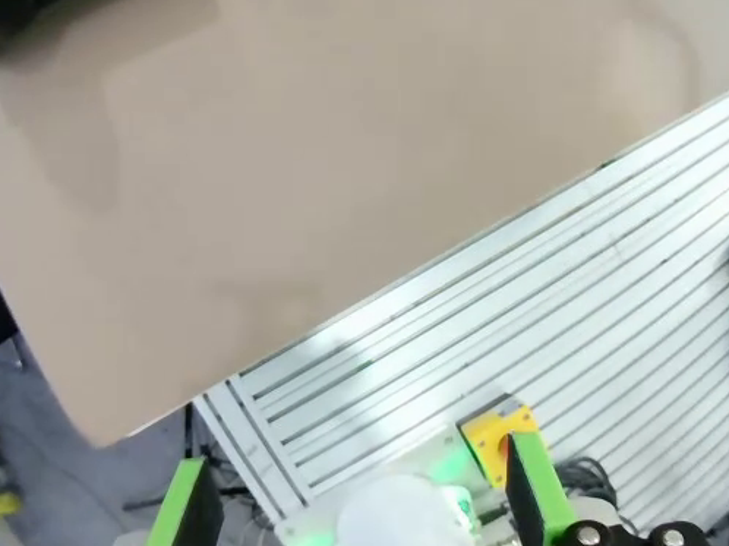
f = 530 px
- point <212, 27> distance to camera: 42 cm
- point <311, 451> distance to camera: 57 cm
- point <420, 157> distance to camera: 44 cm
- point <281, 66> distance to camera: 43 cm
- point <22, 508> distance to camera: 122 cm
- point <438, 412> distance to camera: 59 cm
